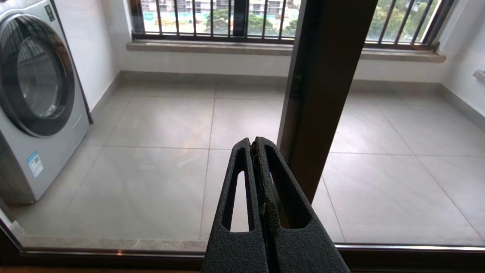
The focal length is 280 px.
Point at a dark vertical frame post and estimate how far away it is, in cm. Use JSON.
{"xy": [326, 50], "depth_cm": 50.1}
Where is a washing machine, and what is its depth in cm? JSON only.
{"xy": [28, 124], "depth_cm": 110.5}
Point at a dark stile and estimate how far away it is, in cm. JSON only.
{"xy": [383, 30], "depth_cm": 206.3}
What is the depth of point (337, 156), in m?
1.566
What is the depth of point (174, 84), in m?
2.110
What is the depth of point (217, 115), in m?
1.849
